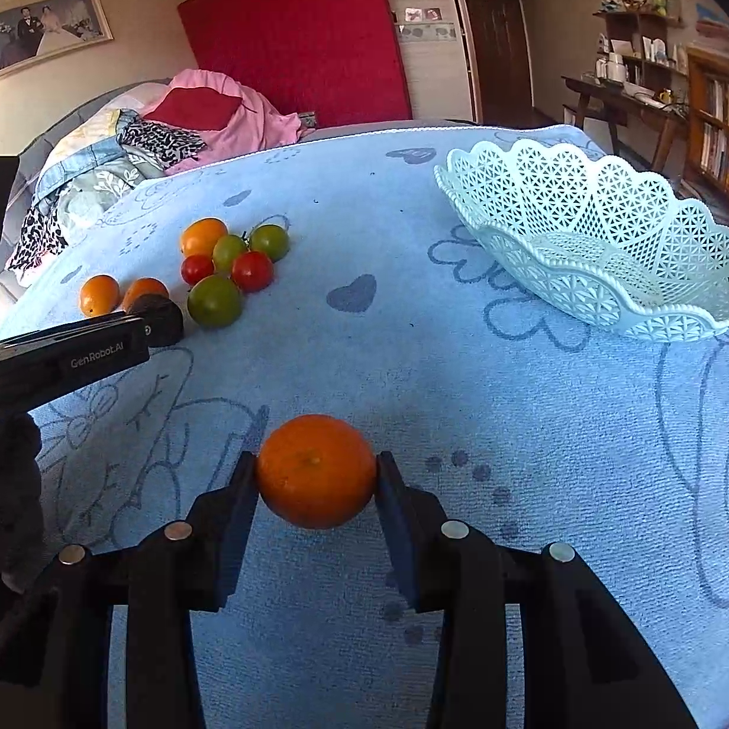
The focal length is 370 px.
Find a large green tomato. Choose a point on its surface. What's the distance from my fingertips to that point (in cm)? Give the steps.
Where the fingertips would meet: at (315, 472), depth ≈ 12.9 cm
Large green tomato: at (213, 302), depth ≈ 21.8 cm
Forward = object depth − fingertip depth = 21.8 − 12.9 = 8.9 cm
Right of the fingertips ≈ -6.3 cm
Down from the fingertips ≈ -7.9 cm
Distance = √(forward² + right² + down²) = √(8.9² + (-6.3)² + (-7.9)²) = 13.5 cm
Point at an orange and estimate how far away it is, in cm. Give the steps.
Position in the image: (315, 470)
Edges: (255, 471), (375, 471)
Apparent size = 375 − 255 = 120 px
Real size ≈ 3.7 cm
Distance = focal length × real size ÷ apparent size = 370 × 3.7 ÷ 120 = 11.4 cm
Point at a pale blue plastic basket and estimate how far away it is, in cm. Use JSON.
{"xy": [601, 238], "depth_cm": 19.8}
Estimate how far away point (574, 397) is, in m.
0.14
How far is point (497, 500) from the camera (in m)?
0.12
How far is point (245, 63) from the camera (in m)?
2.28
